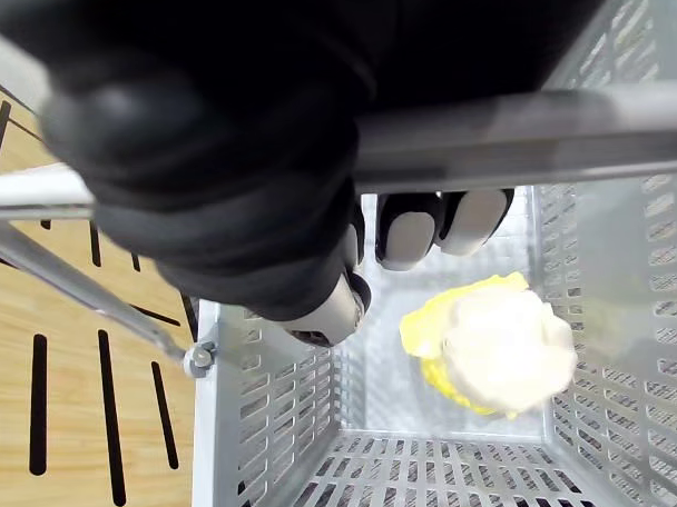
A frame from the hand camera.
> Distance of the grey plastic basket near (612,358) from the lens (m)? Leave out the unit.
0.192
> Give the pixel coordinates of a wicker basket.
not in view
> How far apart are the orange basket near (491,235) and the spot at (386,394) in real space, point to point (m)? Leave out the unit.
no orange basket in view
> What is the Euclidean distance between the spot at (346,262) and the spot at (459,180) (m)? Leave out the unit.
0.032
